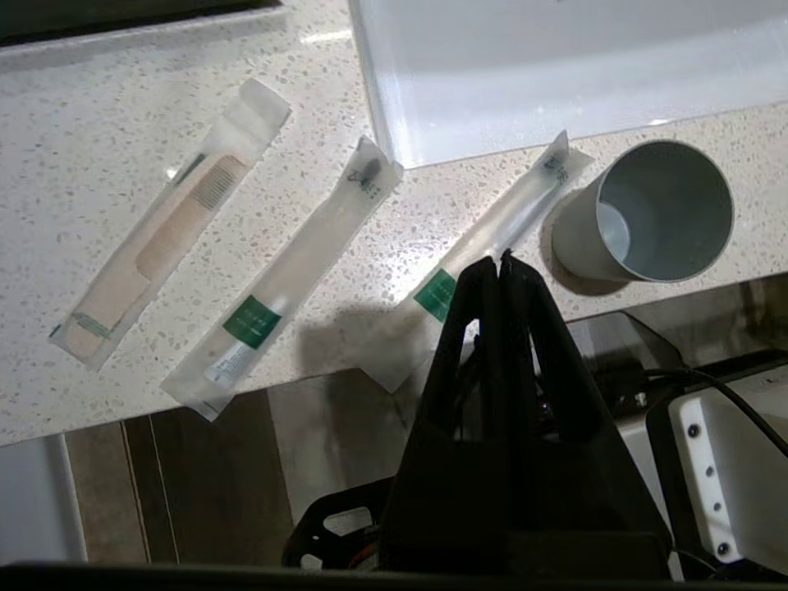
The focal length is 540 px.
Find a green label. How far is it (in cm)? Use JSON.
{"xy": [251, 322], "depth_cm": 35.0}
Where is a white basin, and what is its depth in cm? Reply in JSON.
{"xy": [510, 71], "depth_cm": 52.9}
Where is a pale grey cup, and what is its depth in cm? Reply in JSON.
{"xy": [641, 228], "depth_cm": 37.2}
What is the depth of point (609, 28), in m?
0.547
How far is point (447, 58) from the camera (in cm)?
52.0
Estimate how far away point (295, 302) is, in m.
0.359
